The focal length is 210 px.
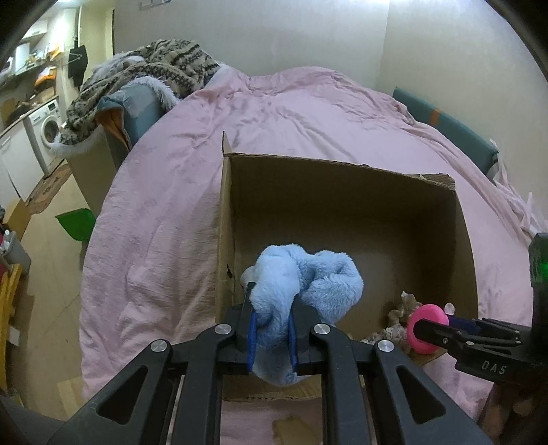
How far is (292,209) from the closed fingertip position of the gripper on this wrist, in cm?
13.9

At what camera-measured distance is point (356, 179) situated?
19.1 cm

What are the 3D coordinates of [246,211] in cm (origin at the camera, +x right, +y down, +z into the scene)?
(-3.0, -2.5, 25.3)

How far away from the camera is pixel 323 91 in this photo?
3.448 feet

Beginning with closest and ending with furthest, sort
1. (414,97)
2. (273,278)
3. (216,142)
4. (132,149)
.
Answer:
(273,278) < (132,149) < (216,142) < (414,97)

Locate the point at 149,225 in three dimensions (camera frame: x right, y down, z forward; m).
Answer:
(-0.179, -0.011, 0.276)

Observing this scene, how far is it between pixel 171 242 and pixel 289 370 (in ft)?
0.784

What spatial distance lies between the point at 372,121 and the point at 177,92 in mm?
899

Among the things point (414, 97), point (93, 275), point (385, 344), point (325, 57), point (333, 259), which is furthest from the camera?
point (325, 57)

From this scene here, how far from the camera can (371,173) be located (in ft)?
0.594

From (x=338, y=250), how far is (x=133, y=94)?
48.3 centimetres

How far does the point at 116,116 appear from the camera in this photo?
11.00 inches

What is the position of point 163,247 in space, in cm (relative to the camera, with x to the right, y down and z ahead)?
(-14.9, 2.1, 26.3)

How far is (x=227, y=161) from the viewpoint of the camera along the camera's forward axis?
0.160 meters

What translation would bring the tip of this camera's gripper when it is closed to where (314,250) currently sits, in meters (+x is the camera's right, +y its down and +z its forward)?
(0.052, -0.013, 0.120)

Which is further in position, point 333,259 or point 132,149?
point 132,149

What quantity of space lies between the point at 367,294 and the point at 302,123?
678 millimetres

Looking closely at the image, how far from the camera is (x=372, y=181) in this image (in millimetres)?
193

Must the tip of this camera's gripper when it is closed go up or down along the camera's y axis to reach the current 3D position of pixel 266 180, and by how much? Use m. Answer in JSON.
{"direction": "up", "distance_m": 0.083}

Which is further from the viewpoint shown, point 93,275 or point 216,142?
point 216,142

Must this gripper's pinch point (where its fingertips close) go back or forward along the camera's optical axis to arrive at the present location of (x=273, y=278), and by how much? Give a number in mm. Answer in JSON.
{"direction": "back", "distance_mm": 32}

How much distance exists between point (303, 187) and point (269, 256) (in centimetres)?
11.6

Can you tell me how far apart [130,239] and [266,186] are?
207 mm

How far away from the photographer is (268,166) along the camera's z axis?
17.4cm

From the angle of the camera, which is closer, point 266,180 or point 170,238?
point 266,180

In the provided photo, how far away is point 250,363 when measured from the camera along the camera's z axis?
64 millimetres

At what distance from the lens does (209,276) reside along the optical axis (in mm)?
247
